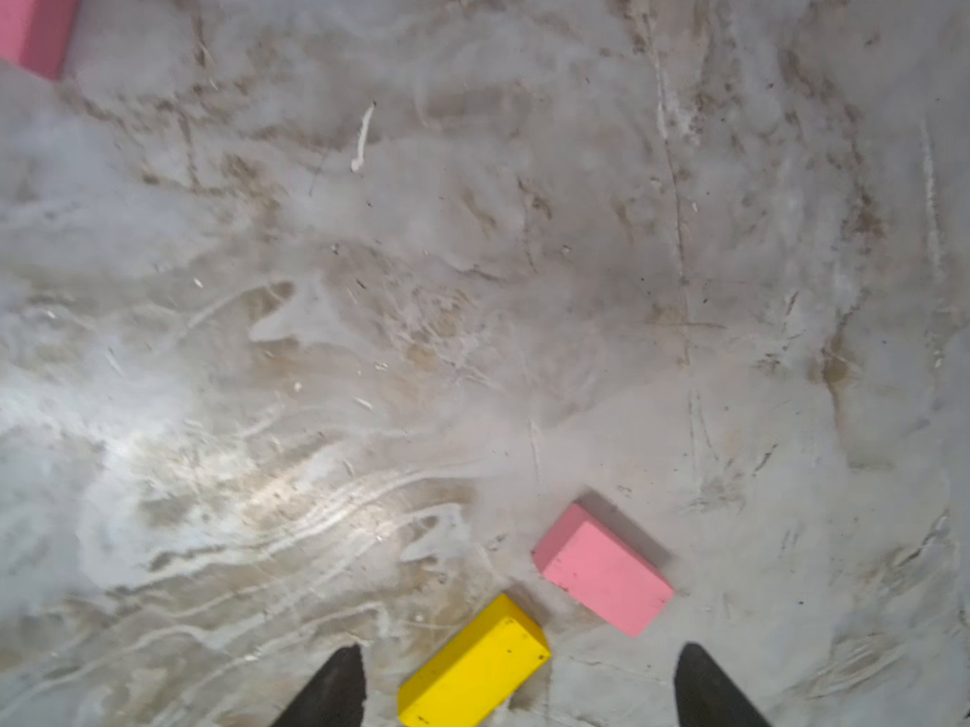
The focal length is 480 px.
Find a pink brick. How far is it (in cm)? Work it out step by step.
Position in the image: (585, 559)
Opposite edges: (579, 601), (626, 545)
Apparent size = √((626 - 579)² + (601 - 545)²) = 73 px
Actual size ≈ 3.0 cm
Depth = focal length · actual size / apparent size = 480 · 3.0 / 73 = 19.7 cm
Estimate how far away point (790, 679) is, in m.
0.275
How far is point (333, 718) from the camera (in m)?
0.080
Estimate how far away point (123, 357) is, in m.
0.147
